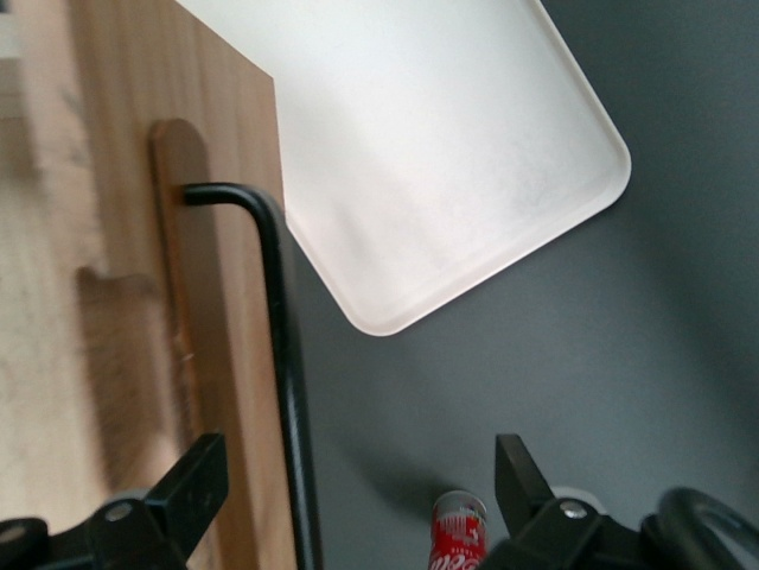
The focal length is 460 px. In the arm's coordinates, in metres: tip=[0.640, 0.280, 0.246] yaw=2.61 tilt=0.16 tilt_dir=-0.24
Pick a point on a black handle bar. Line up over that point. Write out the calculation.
Black handle bar: pixel (288, 403)
Where the gripper would land: (418, 294)
Gap right in the image ≈ -0.020 m
Gap up in the image ≈ 0.016 m (as if seen from straight overhead; perspective puts the point's pixel below the landing spot)
Image right, in the arm's axes = (cos(yaw), sin(yaw)) = (cos(2.61), sin(2.61)) = (-0.862, 0.507)
Image up, in the arm's axes = (-sin(yaw), cos(yaw)) = (-0.507, -0.862)
Move = gap right · image right + gap up · image up = -0.020 · (-0.862, 0.507) + 0.016 · (-0.507, -0.862) = (0.009, -0.024) m
New position = tip + move = (0.640, 0.280) + (0.009, -0.024) = (0.649, 0.256) m
Length of the move = √(0.009² + (-0.024)²) = 0.026 m
Lined up to begin with (within 0.02 m)? 0.026 ≥ 0.02, so no
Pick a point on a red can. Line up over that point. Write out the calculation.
Red can: pixel (458, 533)
Where the gripper would land: (418, 294)
Gap right in the image ≈ 0.036 m
Gap up in the image ≈ -0.204 m
Image right, in the arm's axes = (cos(yaw), sin(yaw)) = (cos(2.61), sin(2.61)) = (-0.862, 0.507)
Image up, in the arm's axes = (-sin(yaw), cos(yaw)) = (-0.507, -0.862)
Move = gap right · image right + gap up · image up = 0.036 · (-0.862, 0.507) + (-0.204) · (-0.507, -0.862) = (0.072, 0.194) m
New position = tip + move = (0.640, 0.280) + (0.072, 0.194) = (0.712, 0.474) m
Length of the move = √(0.072² + 0.194²) = 0.207 m
Lined up to begin with (within 0.02 m)? 0.207 ≥ 0.02, so no
